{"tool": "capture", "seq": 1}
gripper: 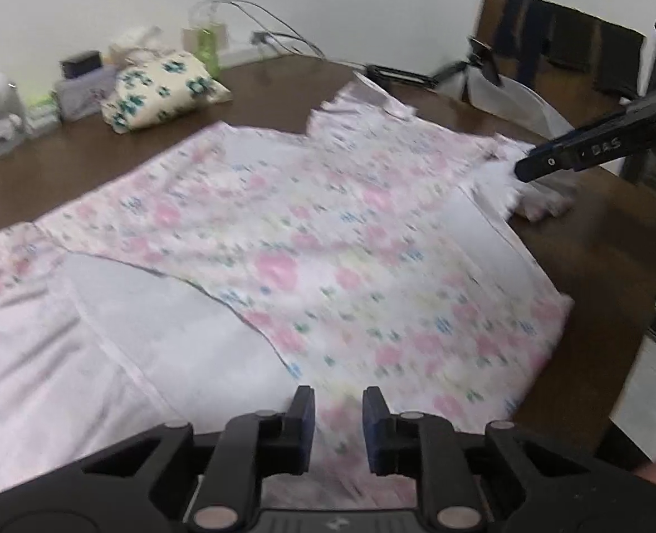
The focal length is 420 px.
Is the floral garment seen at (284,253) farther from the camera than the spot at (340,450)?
yes

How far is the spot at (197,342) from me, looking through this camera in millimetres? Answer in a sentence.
The spot at (197,342) lies at roughly 216 millimetres from the camera.

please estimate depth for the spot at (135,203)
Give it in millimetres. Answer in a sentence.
The spot at (135,203) sits 322 millimetres from the camera.

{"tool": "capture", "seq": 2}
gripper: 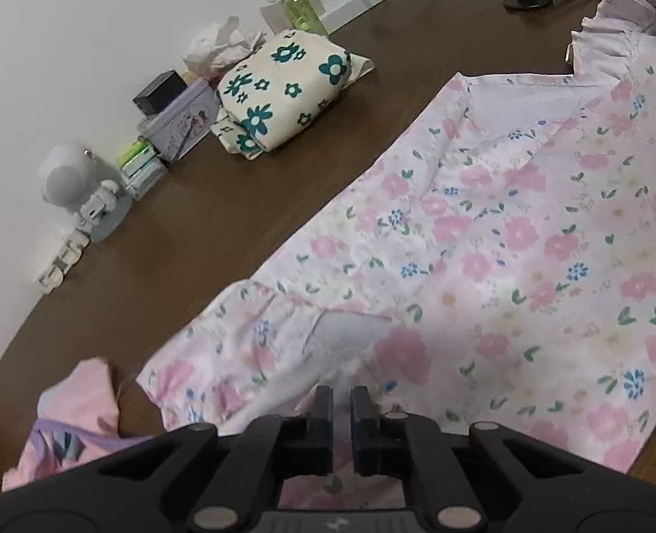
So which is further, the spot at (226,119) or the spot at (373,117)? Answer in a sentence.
Of the pair the spot at (226,119) and the spot at (373,117), the one farther out is the spot at (226,119).

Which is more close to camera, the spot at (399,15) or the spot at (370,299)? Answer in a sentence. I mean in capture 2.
Measured from the camera, the closer of the spot at (399,15) and the spot at (370,299) is the spot at (370,299).

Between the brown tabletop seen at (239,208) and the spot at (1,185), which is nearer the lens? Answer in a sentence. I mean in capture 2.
Looking at the spot at (1,185) and the brown tabletop seen at (239,208), what sits nearer the lens is the brown tabletop seen at (239,208).

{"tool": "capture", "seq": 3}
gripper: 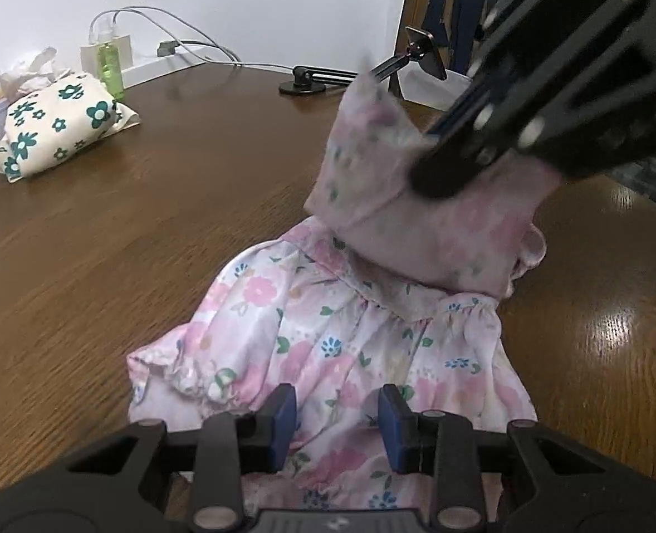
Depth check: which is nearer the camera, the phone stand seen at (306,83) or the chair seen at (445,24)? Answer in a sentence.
Comparing the phone stand seen at (306,83) with the chair seen at (445,24), the nearer to the camera is the phone stand.

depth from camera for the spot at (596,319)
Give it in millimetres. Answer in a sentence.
The camera is separated from the spot at (596,319) by 216 millimetres.

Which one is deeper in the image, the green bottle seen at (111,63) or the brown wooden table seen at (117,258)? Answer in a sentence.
Between the brown wooden table seen at (117,258) and the green bottle seen at (111,63), the one lying at greater depth is the green bottle.

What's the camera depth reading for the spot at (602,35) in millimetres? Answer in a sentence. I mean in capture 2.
From the lens, the spot at (602,35) is about 267 millimetres away.

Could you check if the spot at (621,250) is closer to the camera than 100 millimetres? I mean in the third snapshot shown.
no

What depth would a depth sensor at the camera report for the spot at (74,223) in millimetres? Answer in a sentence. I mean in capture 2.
The range from the camera to the spot at (74,223) is 488 millimetres.

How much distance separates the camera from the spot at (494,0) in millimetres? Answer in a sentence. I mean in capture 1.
From the lens, the spot at (494,0) is about 783 millimetres away.

